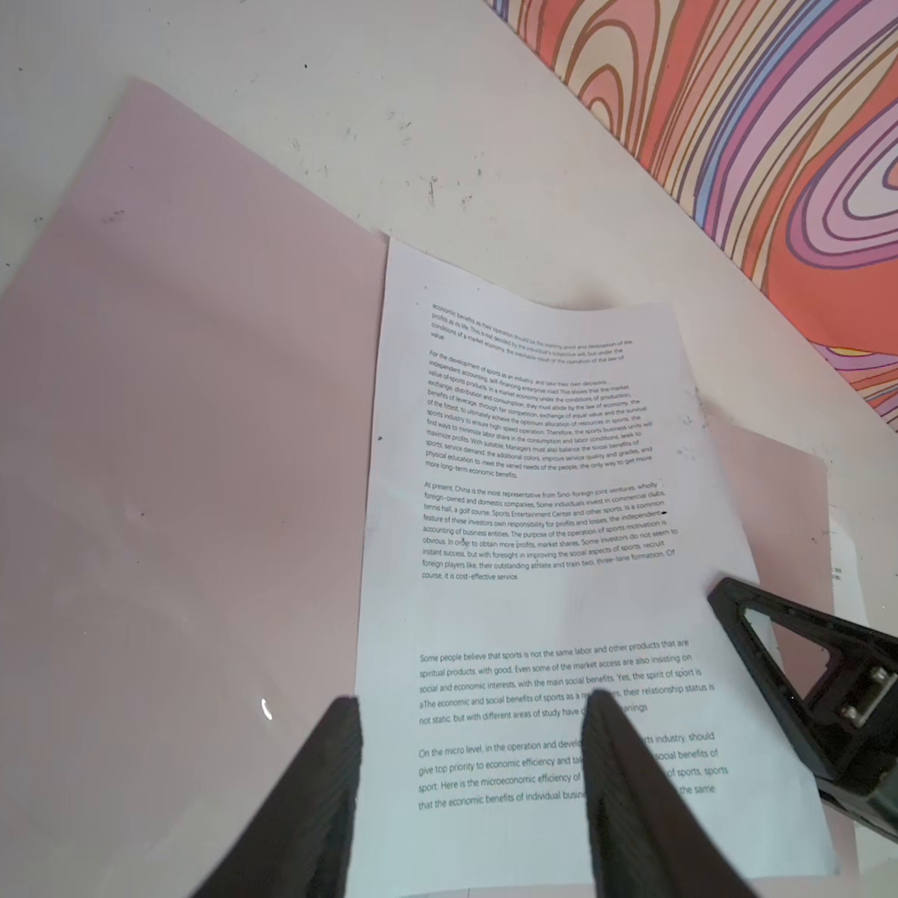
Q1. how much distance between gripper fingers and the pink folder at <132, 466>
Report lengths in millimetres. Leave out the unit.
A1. 173

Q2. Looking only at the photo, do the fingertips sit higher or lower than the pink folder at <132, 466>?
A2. lower

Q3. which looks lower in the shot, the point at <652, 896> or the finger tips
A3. the point at <652, 896>

